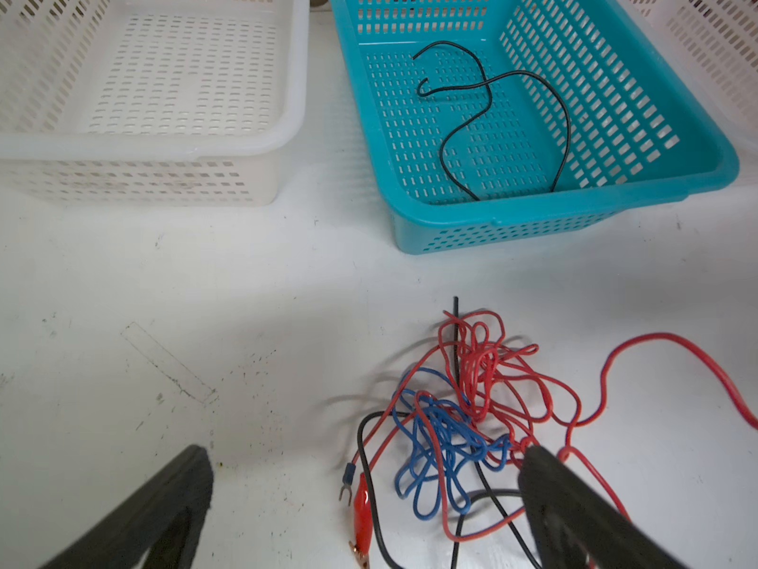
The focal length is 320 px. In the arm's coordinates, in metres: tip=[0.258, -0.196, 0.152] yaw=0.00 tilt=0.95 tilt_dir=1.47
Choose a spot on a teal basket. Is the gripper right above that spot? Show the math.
Teal basket: pixel (650, 151)
Going straight down, the gripper lands at: (339, 459)
Gap right in the picture ≈ 0.245 m
Gap up in the picture ≈ 0.211 m
Picture right, in the arm's axes = (cos(yaw), sin(yaw)) = (cos(0.00), sin(0.00)) = (1.000, 0.000)
Picture up, in the arm's axes = (-sin(yaw), cos(yaw)) = (0.000, 1.000)
Move = gap right × picture right + gap up × picture up = 0.245 × (1.000, 0.000) + 0.211 × (0.000, 1.000) = (0.245, 0.211) m
Target = tip + move = (0.258, -0.196) + (0.245, 0.211) = (0.503, 0.015) m
Length of the move = √(0.245² + 0.211²) = 0.323 m
Lined up (within 0.02 m)? 0.323 ≥ 0.02, so no
